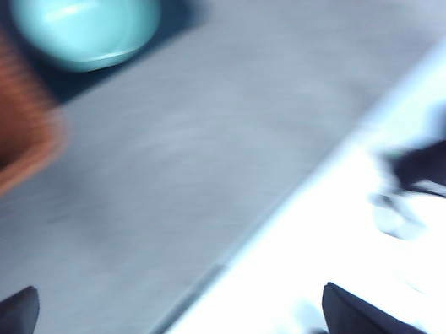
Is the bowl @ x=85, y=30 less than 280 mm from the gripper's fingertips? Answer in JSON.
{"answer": false}

